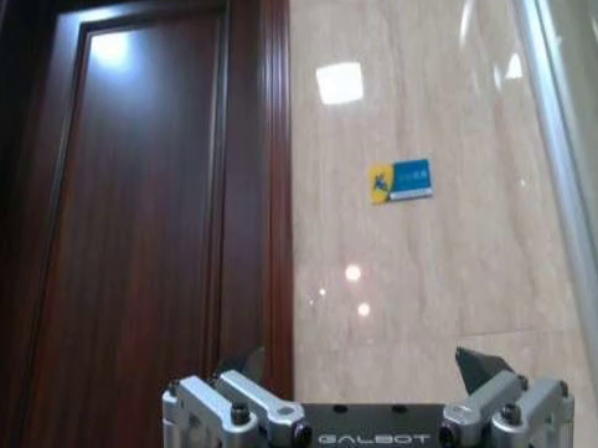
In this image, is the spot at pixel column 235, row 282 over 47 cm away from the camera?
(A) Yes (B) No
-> (A)
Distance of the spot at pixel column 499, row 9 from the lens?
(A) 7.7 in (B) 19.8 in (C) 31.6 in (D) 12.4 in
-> (C)
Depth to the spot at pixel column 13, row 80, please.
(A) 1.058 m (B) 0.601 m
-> (A)
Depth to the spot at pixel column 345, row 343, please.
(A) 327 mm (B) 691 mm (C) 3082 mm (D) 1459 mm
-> (B)
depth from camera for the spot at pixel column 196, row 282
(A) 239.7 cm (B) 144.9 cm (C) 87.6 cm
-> (C)
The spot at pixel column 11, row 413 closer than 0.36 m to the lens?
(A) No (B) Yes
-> (A)
